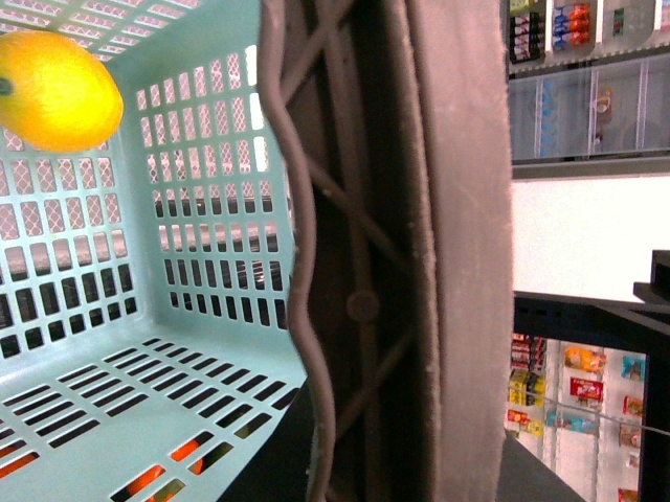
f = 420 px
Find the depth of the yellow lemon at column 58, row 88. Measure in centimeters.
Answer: 22.6 cm
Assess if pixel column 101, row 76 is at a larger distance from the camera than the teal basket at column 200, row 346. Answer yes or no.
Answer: no
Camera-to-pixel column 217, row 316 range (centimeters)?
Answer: 31.7 cm
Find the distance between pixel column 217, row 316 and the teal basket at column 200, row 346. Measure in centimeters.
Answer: 2.5 cm
